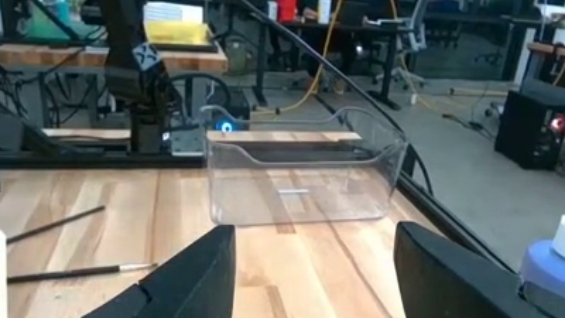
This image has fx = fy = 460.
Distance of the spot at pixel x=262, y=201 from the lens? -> about 0.56 m
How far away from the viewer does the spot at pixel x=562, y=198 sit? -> about 2.82 m
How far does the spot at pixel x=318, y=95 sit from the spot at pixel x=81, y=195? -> about 3.80 m
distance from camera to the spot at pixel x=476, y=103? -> about 4.53 m
